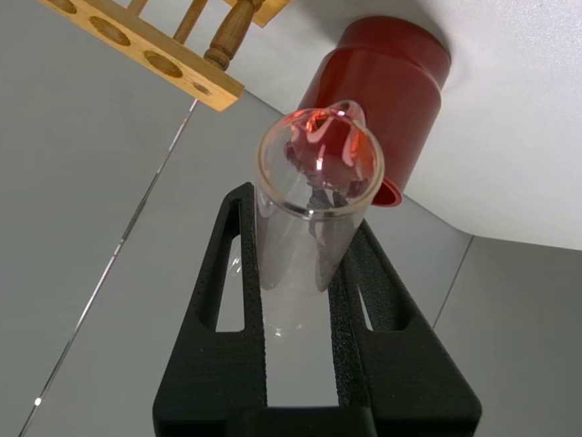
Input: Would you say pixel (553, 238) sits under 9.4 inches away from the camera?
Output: No.
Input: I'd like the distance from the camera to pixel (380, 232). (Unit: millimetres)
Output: 554 millimetres.
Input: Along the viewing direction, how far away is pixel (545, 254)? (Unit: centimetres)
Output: 69.8 centimetres.
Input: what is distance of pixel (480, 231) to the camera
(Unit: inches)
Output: 22.4 inches.
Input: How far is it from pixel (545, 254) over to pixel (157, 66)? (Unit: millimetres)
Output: 675 millimetres.
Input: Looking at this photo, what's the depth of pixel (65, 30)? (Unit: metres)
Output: 0.373 metres.
